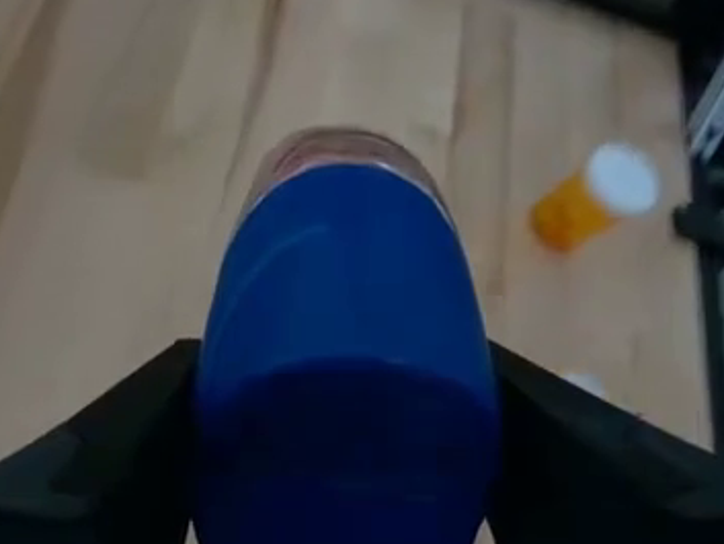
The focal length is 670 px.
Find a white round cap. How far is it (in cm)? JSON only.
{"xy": [622, 175], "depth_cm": 39.2}
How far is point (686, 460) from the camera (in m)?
0.067
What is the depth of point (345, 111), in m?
0.440
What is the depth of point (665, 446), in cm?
7.0
